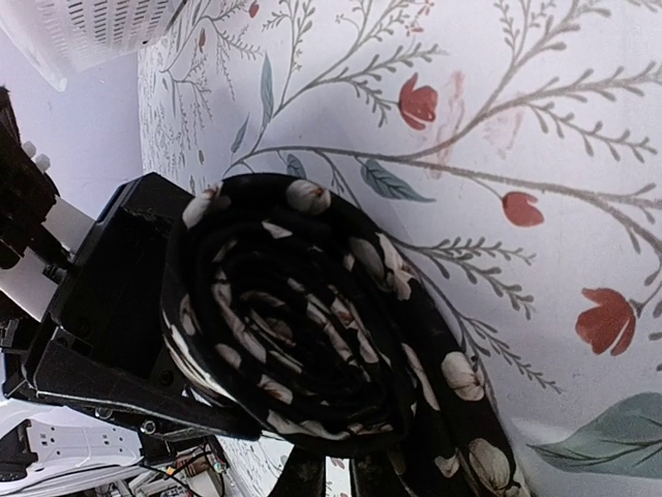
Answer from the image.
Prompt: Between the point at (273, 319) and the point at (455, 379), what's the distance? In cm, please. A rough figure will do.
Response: Approximately 4 centimeters.

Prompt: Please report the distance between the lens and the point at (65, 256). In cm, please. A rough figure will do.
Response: Close to 12 centimeters.

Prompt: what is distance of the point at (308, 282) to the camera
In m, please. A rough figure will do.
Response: I'd say 0.08 meters.

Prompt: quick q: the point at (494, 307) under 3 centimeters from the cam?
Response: no

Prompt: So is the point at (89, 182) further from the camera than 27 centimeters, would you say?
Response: yes

